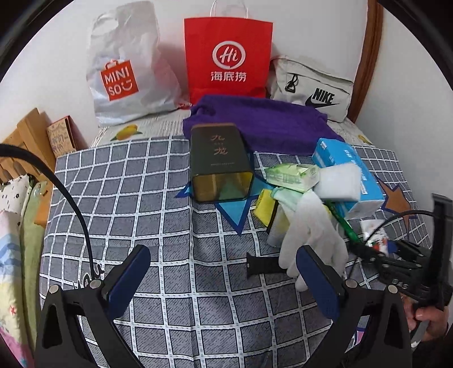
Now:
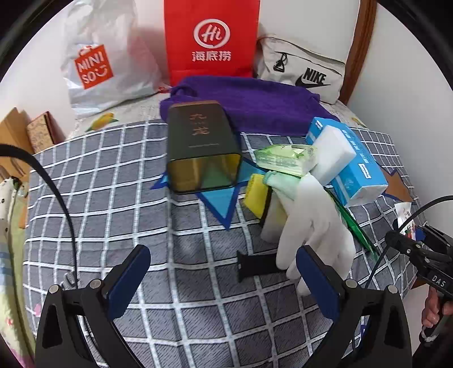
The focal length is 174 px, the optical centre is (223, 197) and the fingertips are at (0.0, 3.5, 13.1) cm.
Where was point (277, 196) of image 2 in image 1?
[282, 208]
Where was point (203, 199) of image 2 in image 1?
[220, 209]
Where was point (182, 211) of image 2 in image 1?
[201, 217]
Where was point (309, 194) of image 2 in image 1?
[308, 207]
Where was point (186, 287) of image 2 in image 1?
[203, 279]
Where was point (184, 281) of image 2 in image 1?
[201, 275]
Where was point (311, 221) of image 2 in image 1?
[308, 229]
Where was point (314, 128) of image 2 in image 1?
[319, 149]
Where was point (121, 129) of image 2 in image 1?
[147, 142]
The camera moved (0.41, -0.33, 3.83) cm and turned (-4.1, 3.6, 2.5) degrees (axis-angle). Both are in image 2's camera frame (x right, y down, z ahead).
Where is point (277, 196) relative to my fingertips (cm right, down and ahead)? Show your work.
Same point in image 1: (282, 208)
Lens distortion: small
With the camera's turn undone = (282, 208) rotated by (4.1, -3.6, -2.5) degrees = (270, 193)
Shift in x = 270 - 277 = -7 px, too small to triangulate
Estimated depth ≈ 17.7 cm
Right of the camera ≈ 5.7 cm
Down from the camera ≈ 0.0 cm
Offset = (right, down, depth) - fingertips = (5.7, 0.0, 17.7) - (0.0, 3.5, 13.1) = (5.7, -3.5, 4.6) cm
Would closing now pinch that exact spot? no
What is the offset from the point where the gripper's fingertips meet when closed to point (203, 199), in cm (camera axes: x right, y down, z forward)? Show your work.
Same point in image 1: (220, 209)
Lens distortion: small
With the camera's turn undone = (220, 209) rotated by (4.1, -3.6, -2.5) degrees = (209, 197)
Shift in x = 209 - 203 = 6 px, too small to triangulate
Estimated depth ≈ 20.9 cm
Right of the camera ≈ -2.4 cm
Down from the camera ≈ 0.4 cm
Offset = (right, down, depth) - fingertips = (-2.4, 0.4, 20.9) - (0.0, 3.5, 13.1) = (-2.4, -3.1, 7.8) cm
Would closing now pinch that exact spot? no
